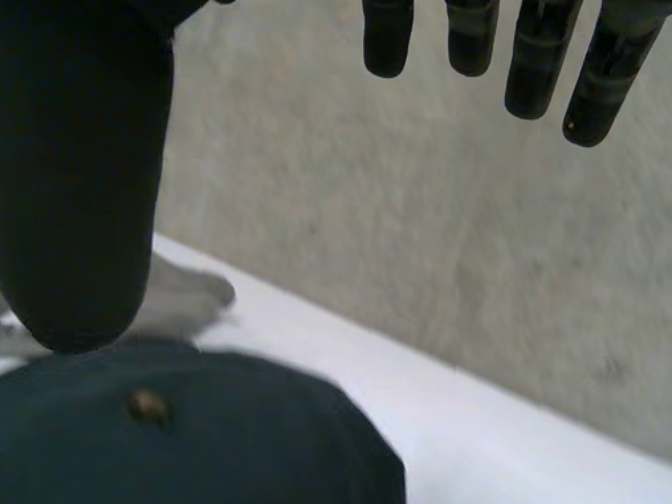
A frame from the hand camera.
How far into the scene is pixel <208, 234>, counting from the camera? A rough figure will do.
about 85 cm
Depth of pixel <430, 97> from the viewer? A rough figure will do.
about 64 cm
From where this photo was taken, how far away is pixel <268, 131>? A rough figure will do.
about 78 cm
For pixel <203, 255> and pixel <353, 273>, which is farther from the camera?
pixel <203, 255>
